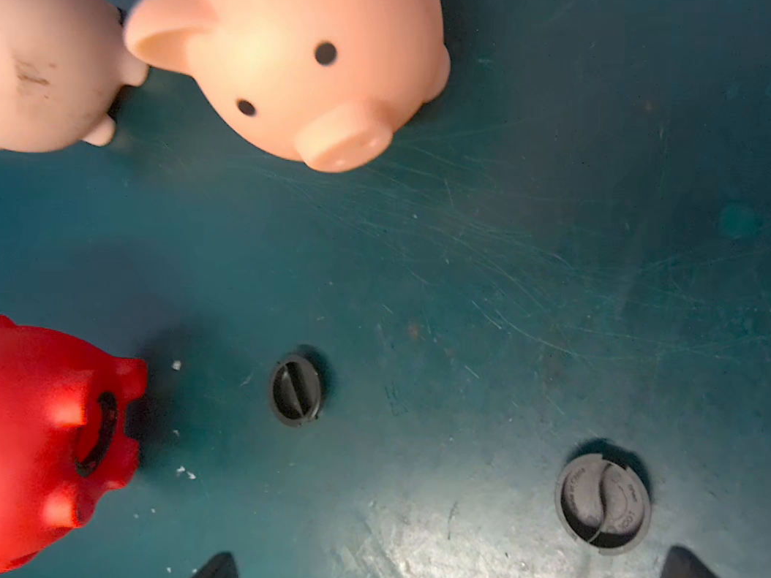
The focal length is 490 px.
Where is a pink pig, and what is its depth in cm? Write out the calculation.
Location: (293, 9)
Endpoints: (125, 33), (442, 33)
Apparent size = 442 − 125 = 317 px
Physical size ≈ 10.9 cm
Depth = focal length × physical size / apparent size = 490 × 10.9 / 317 = 16.8 cm
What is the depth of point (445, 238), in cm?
23.5
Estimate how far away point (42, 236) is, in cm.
37.8
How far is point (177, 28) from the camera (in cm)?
16.2
